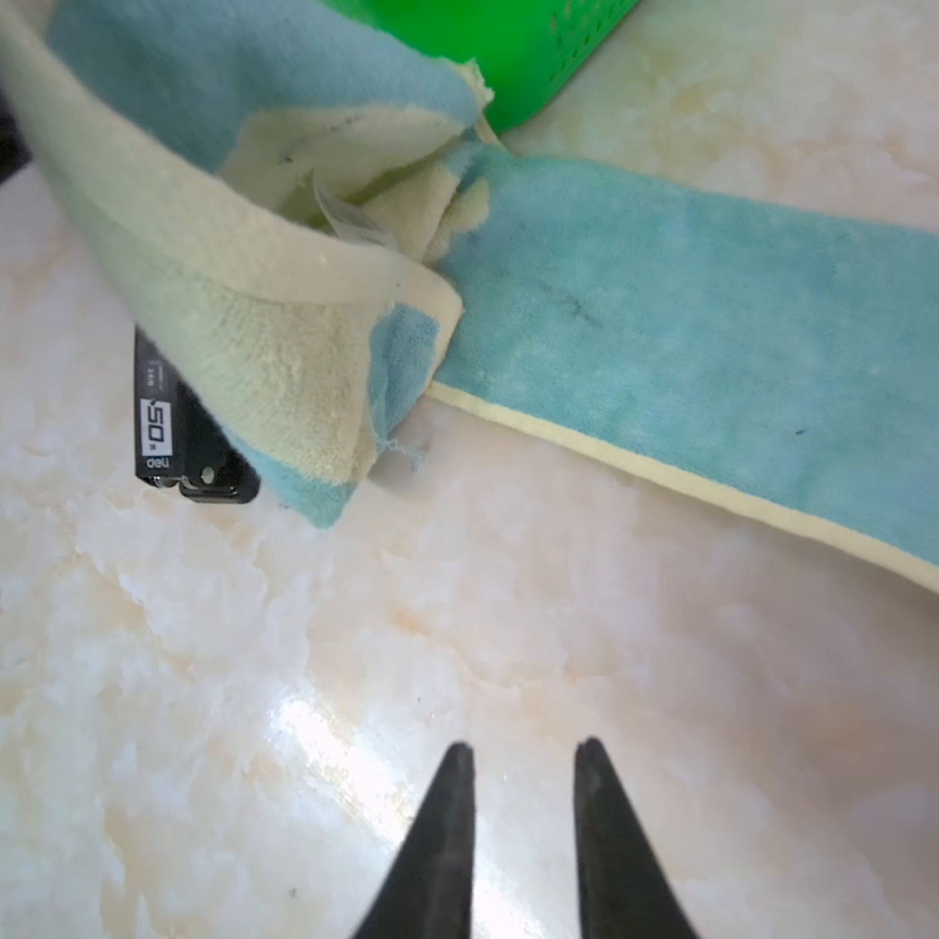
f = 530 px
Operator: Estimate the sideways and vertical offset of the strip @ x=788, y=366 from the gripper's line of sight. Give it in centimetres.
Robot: right 9.6 cm, then up 3.5 cm
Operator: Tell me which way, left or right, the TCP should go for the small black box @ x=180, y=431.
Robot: left
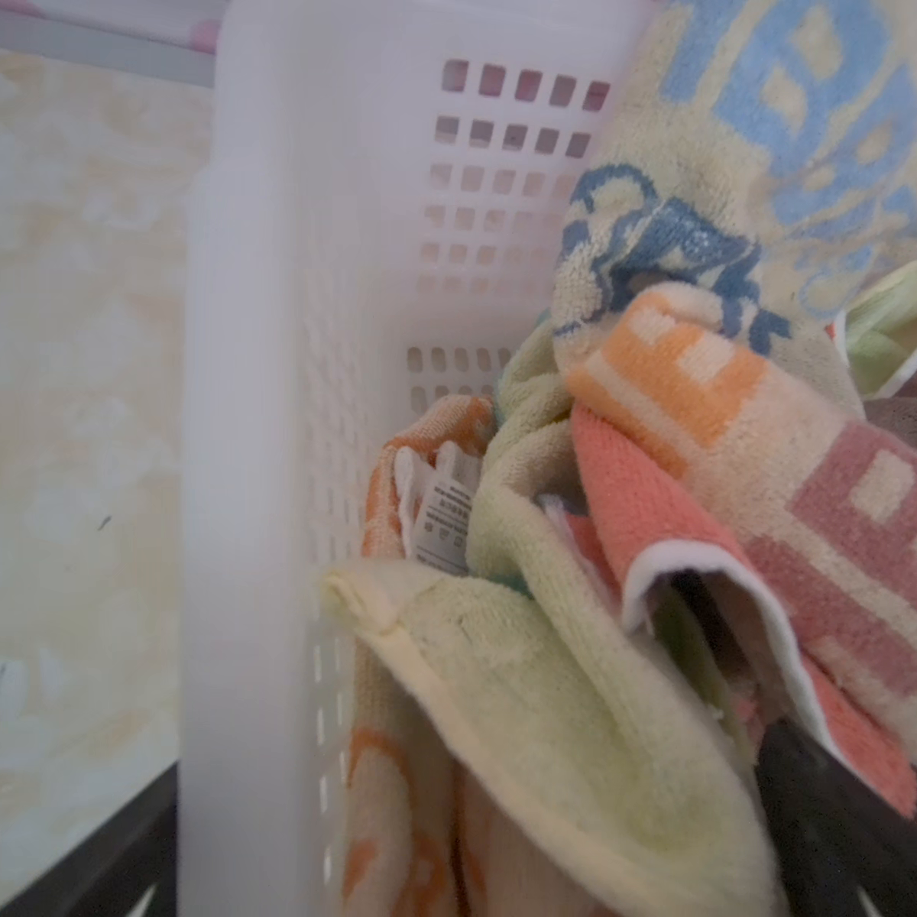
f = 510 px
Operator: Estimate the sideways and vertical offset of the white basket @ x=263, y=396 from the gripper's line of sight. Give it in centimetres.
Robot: left 3.9 cm, then up 5.7 cm
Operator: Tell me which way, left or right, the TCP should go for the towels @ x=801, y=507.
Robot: right
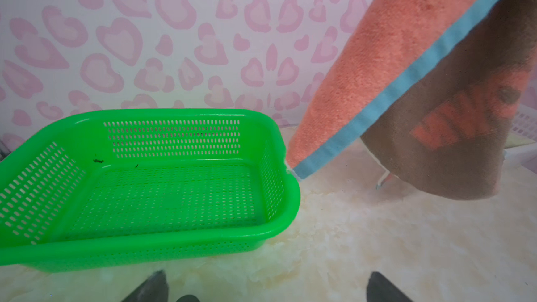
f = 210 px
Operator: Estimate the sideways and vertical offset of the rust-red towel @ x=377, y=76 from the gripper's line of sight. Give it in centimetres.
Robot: right 7.9 cm, then up 7.5 cm
